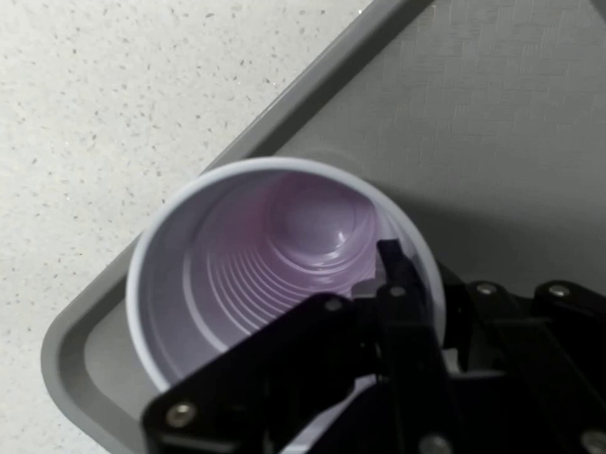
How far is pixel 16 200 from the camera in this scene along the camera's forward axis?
0.938 ft

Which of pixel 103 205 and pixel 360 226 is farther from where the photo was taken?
pixel 103 205

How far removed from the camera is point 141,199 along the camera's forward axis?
0.281 metres

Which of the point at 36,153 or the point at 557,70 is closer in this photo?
the point at 557,70

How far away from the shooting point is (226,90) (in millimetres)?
259

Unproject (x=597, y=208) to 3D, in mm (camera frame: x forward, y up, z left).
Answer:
(261, 11, -171)

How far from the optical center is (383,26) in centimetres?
23.1

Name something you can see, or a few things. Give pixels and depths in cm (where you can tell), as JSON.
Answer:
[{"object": "magenta cup", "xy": [267, 258]}, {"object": "gray tray", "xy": [518, 113], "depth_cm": 25.0}]

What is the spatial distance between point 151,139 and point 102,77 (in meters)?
0.042

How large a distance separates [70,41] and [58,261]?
132 millimetres

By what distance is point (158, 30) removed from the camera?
0.252 metres

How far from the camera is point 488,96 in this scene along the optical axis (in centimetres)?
24.8

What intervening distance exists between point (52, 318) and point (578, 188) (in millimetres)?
336

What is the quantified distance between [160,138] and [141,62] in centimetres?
4.2

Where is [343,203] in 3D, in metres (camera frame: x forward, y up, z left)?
(0.242, 0.012, -0.021)

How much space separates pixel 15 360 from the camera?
1.049 feet

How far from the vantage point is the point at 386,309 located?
0.371 feet

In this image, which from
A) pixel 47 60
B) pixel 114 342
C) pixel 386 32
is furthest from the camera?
pixel 114 342
